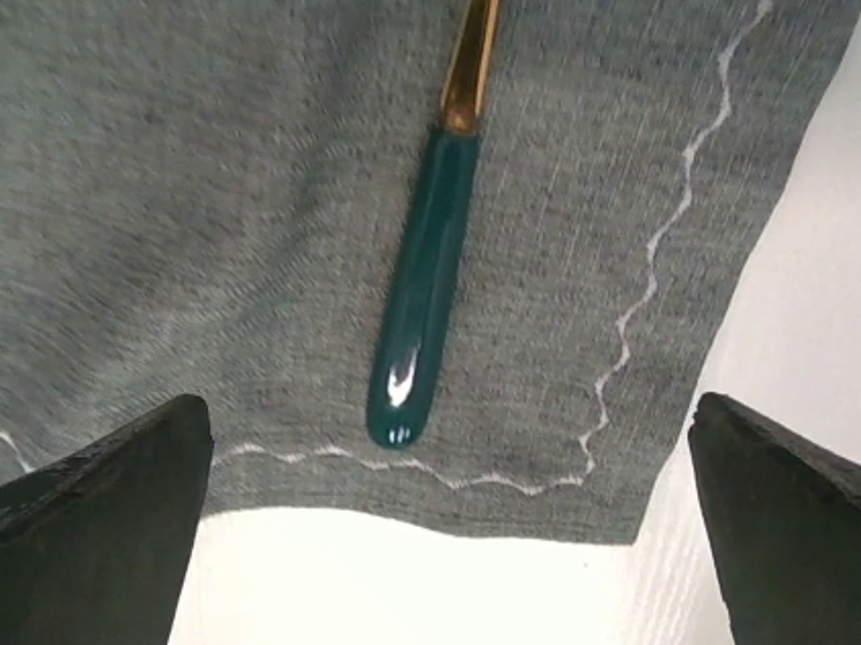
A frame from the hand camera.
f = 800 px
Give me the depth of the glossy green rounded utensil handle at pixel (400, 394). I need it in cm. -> The camera is 19.8 centimeters from the glossy green rounded utensil handle at pixel (400, 394).
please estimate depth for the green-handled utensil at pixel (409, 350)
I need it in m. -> About 0.192 meters from the camera.
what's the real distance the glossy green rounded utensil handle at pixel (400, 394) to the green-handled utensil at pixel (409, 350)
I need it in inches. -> Best guess: 0.5 inches.
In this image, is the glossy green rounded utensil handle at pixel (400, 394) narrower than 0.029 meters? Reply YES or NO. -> YES.
